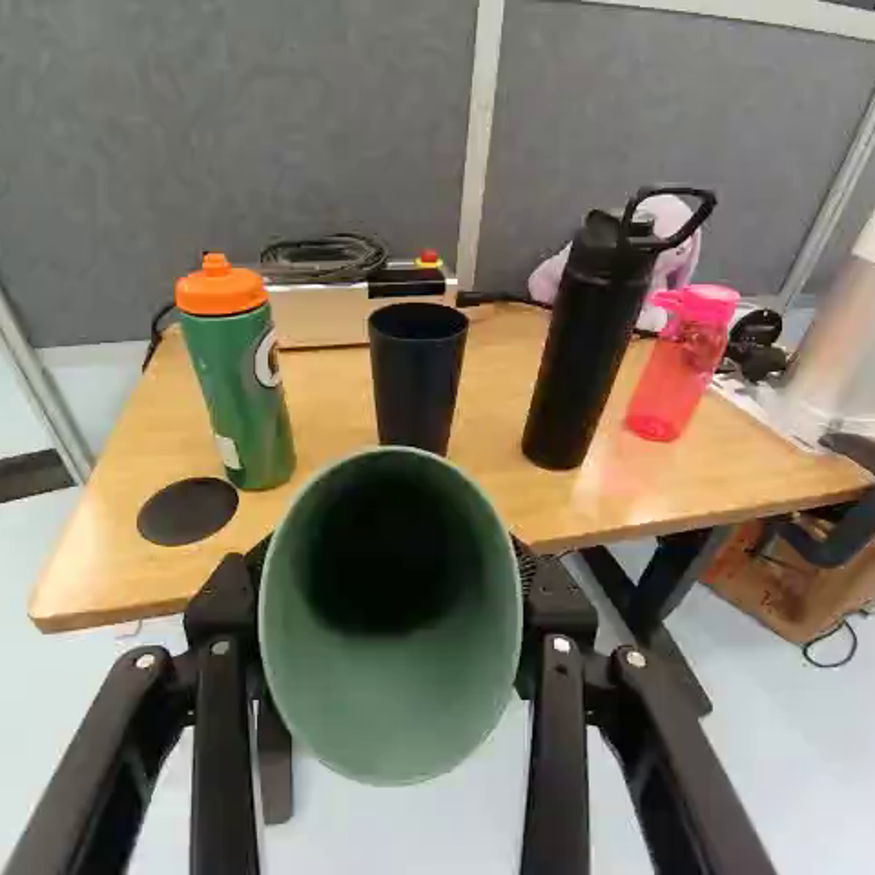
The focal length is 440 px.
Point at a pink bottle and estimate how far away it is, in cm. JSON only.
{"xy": [691, 345], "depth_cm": 46.3}
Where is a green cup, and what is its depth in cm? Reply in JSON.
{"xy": [396, 673], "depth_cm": 14.6}
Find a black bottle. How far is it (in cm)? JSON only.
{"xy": [615, 254], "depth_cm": 34.2}
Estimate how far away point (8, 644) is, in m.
1.064
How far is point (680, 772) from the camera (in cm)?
8.9
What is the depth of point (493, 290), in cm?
93.6
